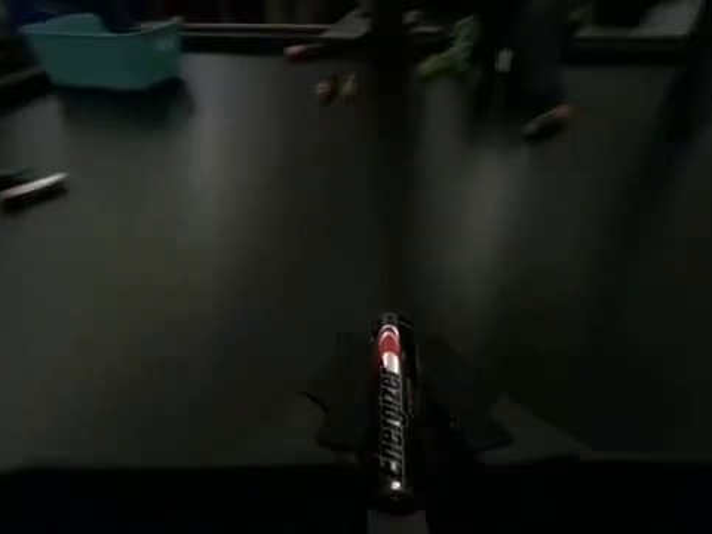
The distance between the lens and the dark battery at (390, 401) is 4 in.
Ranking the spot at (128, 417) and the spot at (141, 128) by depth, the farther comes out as the spot at (141, 128).
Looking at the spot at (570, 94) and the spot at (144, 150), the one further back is the spot at (570, 94).
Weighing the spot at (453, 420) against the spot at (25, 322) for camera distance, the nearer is the spot at (453, 420).
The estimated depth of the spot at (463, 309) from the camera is 9 in.
